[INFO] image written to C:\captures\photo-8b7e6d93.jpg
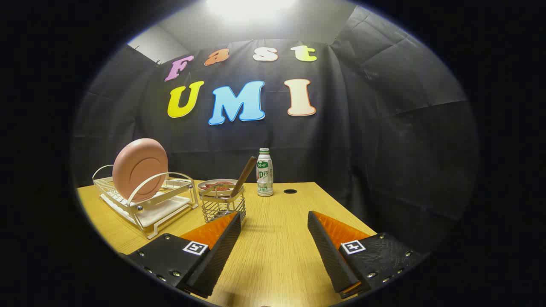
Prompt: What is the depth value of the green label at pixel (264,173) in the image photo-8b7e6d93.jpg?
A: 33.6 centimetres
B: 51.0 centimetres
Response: B: 51.0 centimetres

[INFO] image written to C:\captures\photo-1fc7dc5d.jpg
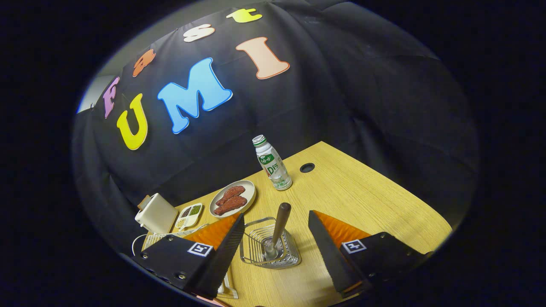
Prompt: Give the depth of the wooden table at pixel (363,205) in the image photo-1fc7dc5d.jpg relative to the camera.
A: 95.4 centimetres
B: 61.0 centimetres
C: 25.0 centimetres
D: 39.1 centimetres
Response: C: 25.0 centimetres

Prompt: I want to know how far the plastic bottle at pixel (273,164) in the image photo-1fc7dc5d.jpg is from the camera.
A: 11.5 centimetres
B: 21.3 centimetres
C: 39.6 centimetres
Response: C: 39.6 centimetres

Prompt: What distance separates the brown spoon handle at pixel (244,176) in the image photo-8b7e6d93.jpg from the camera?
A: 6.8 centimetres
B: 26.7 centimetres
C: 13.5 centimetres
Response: B: 26.7 centimetres

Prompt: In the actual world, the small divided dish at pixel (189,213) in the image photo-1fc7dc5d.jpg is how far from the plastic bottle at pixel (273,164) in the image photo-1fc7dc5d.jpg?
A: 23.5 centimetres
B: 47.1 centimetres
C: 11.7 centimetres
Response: B: 47.1 centimetres

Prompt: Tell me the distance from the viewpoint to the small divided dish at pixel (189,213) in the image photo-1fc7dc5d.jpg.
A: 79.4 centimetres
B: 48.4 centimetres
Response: B: 48.4 centimetres

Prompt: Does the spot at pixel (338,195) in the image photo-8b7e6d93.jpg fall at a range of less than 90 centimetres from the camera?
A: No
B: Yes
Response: B: Yes

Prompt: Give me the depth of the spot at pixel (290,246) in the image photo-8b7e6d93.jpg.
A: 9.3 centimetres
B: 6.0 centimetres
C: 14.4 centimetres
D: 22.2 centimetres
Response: D: 22.2 centimetres

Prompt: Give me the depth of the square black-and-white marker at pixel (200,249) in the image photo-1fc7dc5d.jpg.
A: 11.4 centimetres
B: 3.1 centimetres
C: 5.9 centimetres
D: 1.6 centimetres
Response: C: 5.9 centimetres

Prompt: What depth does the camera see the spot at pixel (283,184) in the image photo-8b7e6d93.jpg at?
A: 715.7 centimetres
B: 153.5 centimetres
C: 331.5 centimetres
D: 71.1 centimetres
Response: D: 71.1 centimetres

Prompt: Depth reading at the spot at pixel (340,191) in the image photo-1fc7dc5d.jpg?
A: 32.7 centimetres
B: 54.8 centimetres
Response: A: 32.7 centimetres

